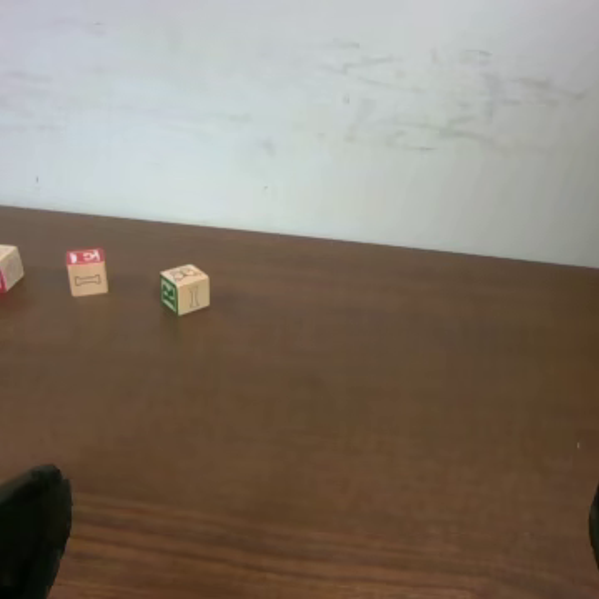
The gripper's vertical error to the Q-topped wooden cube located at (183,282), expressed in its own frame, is 10.3 cm down.
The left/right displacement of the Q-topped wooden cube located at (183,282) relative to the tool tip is 12.2 cm to the left.
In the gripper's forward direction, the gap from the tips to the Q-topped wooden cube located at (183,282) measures 34.0 cm.
